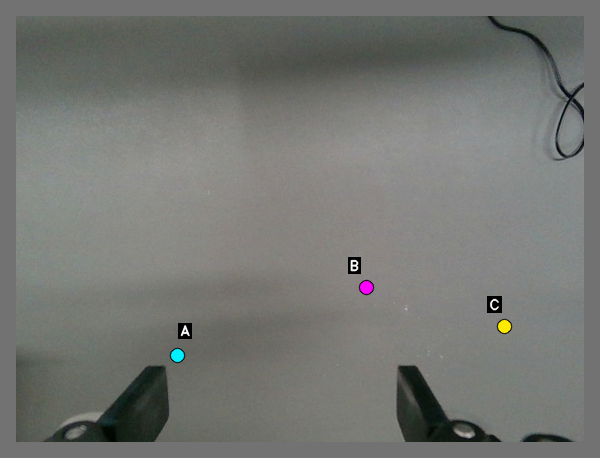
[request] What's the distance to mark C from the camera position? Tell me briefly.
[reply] About 52.3 cm from the camera.
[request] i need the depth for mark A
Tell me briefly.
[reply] Depth: 55.4 cm.
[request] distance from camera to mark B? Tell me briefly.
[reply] Roughly 52.6 cm from the viewpoint.
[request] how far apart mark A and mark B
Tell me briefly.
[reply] Close to 28.6 cm.
